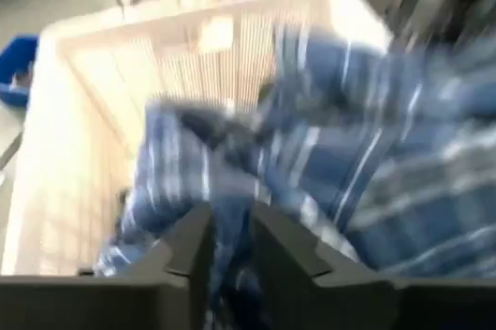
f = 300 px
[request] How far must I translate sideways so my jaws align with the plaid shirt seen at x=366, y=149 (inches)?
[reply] Right 2.2 in.
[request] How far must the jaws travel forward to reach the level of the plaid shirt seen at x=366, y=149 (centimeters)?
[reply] Around 2.4 cm.
